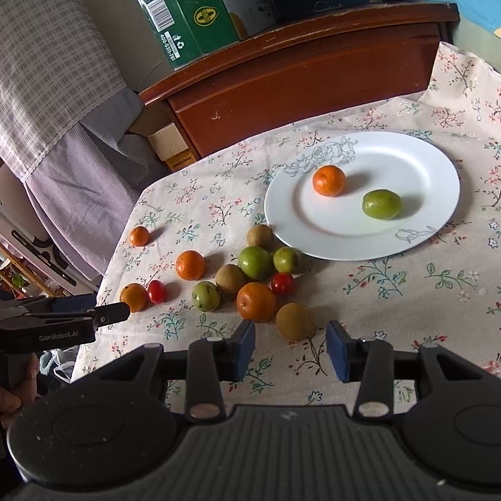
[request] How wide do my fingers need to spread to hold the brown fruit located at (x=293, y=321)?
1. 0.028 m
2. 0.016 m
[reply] 1
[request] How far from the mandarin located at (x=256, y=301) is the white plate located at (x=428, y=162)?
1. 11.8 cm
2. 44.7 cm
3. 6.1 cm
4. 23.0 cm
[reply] 4
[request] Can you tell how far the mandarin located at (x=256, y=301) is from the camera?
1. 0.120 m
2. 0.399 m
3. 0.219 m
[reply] 3
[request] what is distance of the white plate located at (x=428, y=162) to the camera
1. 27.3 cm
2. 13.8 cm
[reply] 1
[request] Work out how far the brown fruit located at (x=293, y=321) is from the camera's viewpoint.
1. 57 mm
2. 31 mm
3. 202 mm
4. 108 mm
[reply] 3
